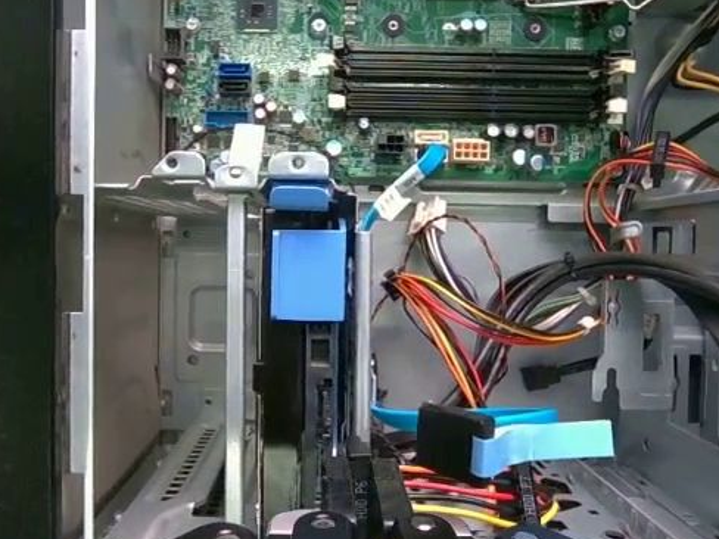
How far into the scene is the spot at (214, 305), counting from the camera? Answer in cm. It's about 32.1 centimetres away.
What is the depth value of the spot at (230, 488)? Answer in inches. Around 6.8 inches.
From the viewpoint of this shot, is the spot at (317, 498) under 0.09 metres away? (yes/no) no
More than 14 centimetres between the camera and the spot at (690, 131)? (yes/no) yes
